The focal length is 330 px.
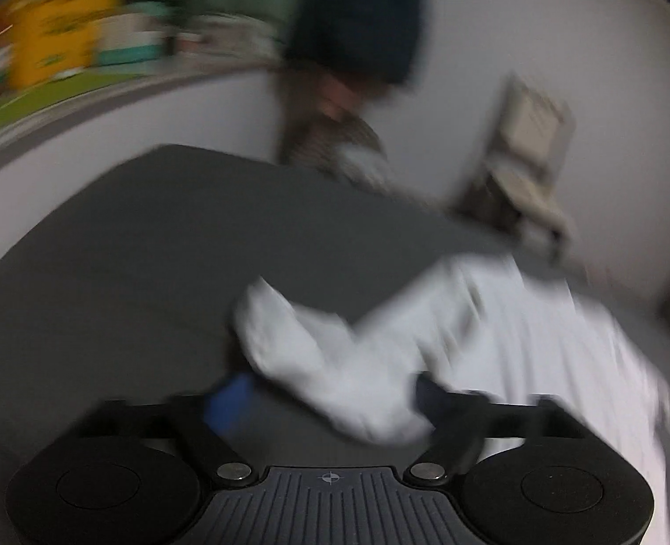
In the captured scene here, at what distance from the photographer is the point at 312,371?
227mm

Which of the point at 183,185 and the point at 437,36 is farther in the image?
the point at 437,36

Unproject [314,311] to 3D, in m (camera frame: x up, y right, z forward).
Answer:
(-0.037, -0.019, 0.307)

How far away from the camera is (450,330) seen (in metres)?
0.34

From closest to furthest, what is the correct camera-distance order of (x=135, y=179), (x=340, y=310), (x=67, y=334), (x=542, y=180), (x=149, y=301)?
1. (x=67, y=334)
2. (x=149, y=301)
3. (x=340, y=310)
4. (x=135, y=179)
5. (x=542, y=180)

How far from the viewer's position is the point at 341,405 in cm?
22.3

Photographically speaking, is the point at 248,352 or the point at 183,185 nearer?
the point at 248,352

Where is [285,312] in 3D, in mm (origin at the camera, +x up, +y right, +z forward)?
(-31, -38, 251)

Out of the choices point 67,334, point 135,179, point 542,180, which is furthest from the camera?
point 542,180

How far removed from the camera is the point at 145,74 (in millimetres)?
411

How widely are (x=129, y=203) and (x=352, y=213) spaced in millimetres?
313

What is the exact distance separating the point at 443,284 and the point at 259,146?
111.8 centimetres

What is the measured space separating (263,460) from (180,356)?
0.10 m

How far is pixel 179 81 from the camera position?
54.8cm

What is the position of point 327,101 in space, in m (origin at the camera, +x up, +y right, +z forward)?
(0.652, -0.026, 1.141)

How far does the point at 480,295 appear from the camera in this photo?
40.0cm

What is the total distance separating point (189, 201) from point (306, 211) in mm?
160

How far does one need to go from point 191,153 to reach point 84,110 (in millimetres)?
218

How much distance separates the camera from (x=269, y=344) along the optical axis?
9.13 inches

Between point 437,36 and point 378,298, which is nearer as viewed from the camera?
point 378,298

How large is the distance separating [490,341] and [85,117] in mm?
617

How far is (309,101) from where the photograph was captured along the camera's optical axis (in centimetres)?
138.1

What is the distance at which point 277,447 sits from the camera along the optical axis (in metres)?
0.20
